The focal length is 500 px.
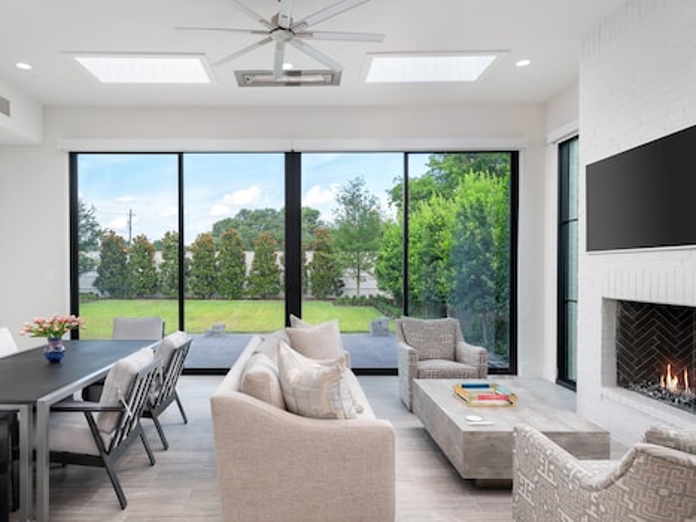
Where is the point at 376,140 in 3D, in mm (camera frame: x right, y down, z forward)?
(319, -1420, 6054)

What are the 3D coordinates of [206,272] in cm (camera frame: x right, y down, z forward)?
(-178, 14, 610)

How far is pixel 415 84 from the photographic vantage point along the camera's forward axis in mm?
5384

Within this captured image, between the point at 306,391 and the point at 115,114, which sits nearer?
the point at 306,391

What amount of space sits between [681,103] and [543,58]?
1.82 metres

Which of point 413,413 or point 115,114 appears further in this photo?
point 115,114

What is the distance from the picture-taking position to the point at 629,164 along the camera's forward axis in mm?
3813

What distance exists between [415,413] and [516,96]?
12.5 feet

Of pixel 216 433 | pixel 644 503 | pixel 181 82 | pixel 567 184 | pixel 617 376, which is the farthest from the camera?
pixel 567 184

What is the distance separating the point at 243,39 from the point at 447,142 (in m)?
2.77

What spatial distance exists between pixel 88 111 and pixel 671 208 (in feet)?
19.3

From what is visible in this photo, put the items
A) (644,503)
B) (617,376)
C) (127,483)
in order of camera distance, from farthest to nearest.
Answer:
1. (617,376)
2. (127,483)
3. (644,503)

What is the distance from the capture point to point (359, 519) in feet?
7.73

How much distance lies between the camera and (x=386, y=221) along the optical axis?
6.29 meters

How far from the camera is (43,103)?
18.7 ft

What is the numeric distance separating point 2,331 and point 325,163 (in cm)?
393

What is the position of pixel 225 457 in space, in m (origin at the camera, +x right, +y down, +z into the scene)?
(-0.58, 0.93, 2.29)

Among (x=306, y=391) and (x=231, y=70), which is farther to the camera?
(x=231, y=70)

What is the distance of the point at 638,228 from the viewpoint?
3.70m

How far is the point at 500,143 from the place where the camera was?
20.2 feet

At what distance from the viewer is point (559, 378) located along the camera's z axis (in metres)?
5.96

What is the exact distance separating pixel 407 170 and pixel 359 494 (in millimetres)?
4551

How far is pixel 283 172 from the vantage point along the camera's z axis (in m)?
6.17
